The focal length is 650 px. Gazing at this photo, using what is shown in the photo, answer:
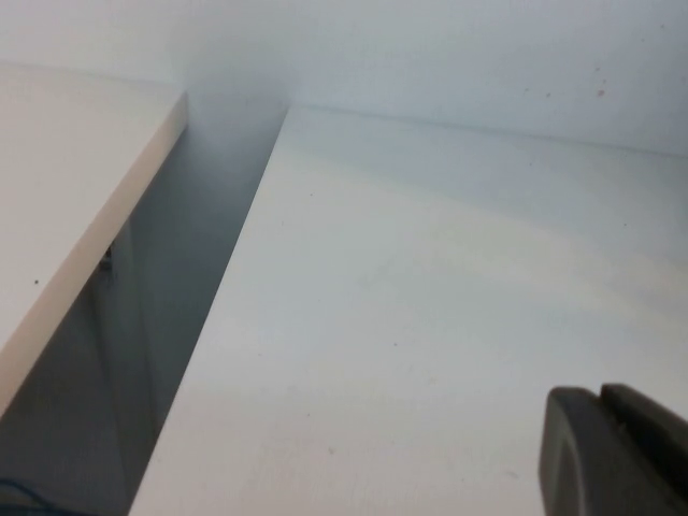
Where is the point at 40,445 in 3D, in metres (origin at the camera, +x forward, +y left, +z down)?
(0.800, 0.366, 0.219)

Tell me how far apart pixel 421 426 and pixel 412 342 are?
58mm

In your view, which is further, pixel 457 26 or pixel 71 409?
pixel 71 409

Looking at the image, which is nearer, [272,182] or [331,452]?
[331,452]

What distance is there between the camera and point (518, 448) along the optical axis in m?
0.310

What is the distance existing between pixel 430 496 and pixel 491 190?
0.941ft

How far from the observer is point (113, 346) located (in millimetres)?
689

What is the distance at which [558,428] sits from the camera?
104mm

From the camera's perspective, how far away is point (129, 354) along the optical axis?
2.324 feet

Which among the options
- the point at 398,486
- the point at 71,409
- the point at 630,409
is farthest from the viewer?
the point at 71,409

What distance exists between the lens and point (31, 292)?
35.9cm

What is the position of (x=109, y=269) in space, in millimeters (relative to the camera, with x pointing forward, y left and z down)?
(625, 221, 3)

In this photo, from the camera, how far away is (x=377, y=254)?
1.394 feet

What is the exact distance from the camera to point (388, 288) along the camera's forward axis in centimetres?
39.6

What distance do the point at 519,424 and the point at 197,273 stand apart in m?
0.480

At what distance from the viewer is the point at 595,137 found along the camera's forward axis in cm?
59.5

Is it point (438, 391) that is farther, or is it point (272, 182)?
point (272, 182)

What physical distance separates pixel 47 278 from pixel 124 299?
0.969 feet

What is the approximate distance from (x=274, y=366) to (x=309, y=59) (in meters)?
0.333

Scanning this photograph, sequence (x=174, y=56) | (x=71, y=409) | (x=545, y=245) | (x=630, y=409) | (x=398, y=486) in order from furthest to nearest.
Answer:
(x=71, y=409) → (x=174, y=56) → (x=545, y=245) → (x=398, y=486) → (x=630, y=409)

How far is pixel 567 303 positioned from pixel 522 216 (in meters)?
0.100

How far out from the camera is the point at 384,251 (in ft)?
1.405

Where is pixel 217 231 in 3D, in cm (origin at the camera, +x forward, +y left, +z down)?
(69.0, 13.0, -3.7)
